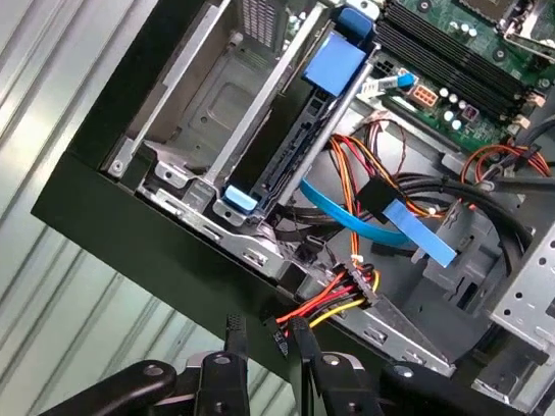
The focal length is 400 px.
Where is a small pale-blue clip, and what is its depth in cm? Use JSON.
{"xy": [240, 198], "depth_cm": 20.0}
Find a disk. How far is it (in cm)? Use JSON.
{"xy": [296, 136], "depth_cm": 20.7}
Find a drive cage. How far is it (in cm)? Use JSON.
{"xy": [213, 100], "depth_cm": 35.9}
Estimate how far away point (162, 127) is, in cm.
30.1
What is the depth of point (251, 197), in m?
0.209
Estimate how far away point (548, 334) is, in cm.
19.6
